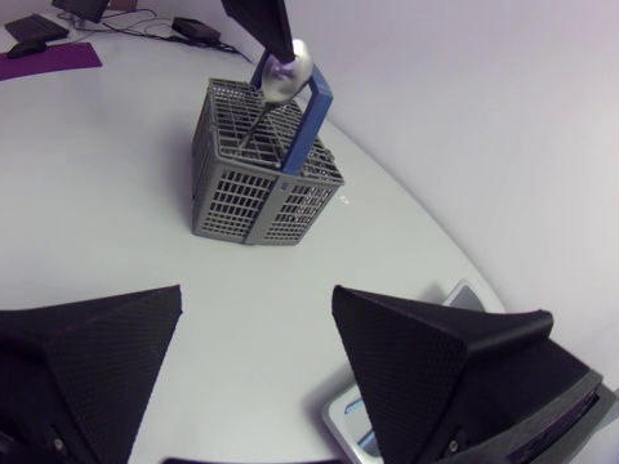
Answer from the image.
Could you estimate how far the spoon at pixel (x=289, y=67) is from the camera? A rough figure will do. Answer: roughly 204 mm
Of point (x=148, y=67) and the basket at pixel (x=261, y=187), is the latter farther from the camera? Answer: nope
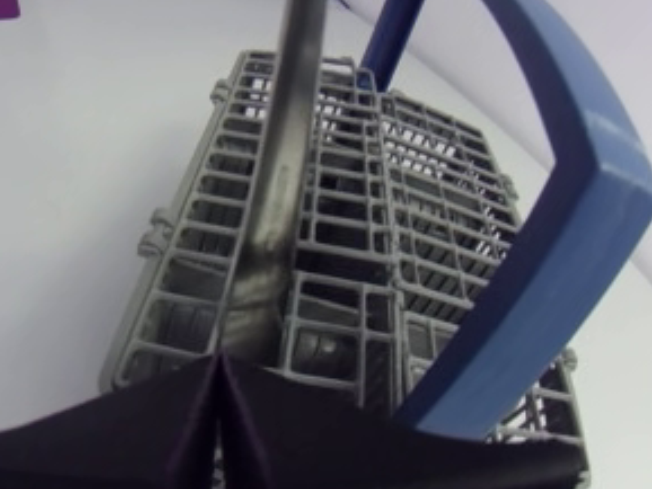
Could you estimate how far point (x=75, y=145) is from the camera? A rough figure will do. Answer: roughly 345 mm
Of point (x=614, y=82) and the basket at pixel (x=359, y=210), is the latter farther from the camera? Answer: nope
